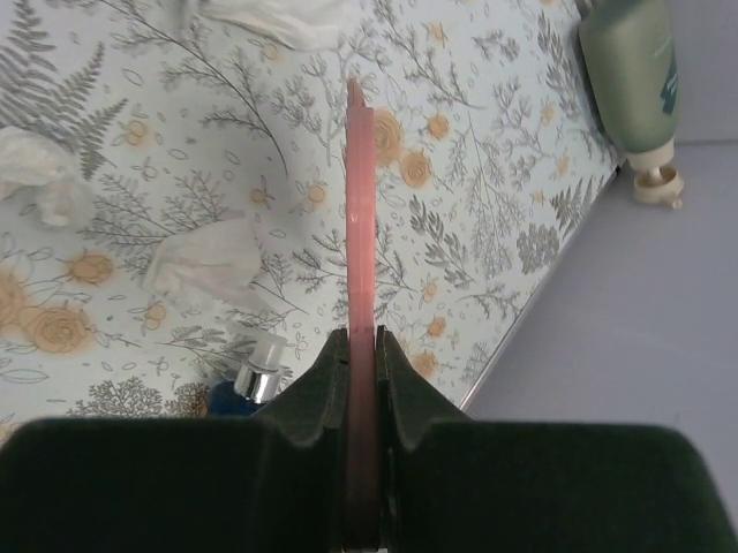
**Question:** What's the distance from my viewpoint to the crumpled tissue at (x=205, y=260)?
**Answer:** 29.0 centimetres

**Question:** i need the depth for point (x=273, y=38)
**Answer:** 27.9 centimetres

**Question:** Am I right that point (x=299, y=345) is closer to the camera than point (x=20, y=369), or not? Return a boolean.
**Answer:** false

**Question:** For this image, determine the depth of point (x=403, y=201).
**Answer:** 36.0 centimetres

